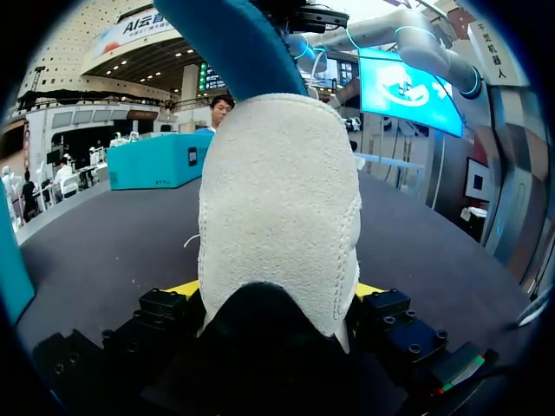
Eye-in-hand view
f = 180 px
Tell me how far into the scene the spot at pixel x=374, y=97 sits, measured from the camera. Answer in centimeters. ~112.8 cm.
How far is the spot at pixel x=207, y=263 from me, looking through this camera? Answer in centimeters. ~6.8 cm.
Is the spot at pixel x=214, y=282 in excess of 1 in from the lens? Yes.
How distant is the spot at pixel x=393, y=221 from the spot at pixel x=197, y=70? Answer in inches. ~316.7 in.
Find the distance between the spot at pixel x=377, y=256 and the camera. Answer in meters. ~0.178 m.
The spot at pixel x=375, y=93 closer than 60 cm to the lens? No.
